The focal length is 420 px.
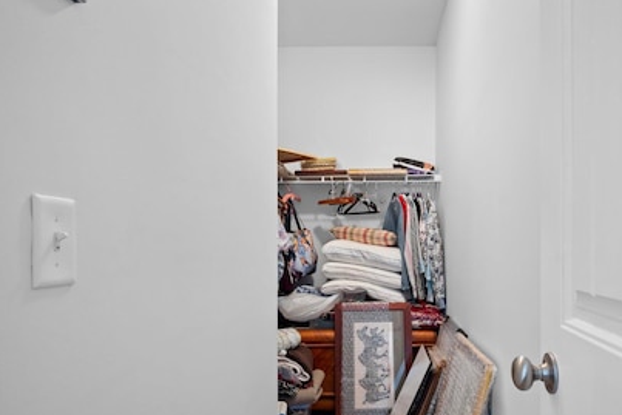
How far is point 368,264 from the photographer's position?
113 inches

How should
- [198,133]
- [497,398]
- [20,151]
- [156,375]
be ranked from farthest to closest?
[497,398]
[198,133]
[156,375]
[20,151]

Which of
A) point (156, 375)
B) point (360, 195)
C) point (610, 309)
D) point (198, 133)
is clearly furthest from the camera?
point (360, 195)

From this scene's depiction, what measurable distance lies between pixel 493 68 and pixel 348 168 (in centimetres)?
189

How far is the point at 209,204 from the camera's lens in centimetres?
113

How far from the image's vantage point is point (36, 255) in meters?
0.59

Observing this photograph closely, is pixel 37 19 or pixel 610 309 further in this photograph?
pixel 37 19

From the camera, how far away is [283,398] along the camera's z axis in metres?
2.14

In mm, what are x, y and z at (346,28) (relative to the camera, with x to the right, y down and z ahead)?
(292, -1307, 3275)

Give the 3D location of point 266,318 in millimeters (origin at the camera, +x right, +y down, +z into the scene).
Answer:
(-154, 413, 1566)

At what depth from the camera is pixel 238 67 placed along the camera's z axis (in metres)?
1.36

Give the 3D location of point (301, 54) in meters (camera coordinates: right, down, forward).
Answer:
(-0.04, -1.20, 3.57)

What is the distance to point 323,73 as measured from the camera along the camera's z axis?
354 cm

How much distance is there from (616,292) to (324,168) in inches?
105

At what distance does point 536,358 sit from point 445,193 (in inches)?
73.9

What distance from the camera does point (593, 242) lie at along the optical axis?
1.79ft

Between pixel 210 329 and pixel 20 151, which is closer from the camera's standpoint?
pixel 20 151

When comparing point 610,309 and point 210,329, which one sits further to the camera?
point 210,329

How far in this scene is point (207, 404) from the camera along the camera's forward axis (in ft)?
3.47

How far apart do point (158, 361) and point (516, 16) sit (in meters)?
1.37

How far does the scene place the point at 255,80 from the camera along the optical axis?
1.52m

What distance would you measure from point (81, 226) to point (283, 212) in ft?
7.52

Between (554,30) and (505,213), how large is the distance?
2.59ft
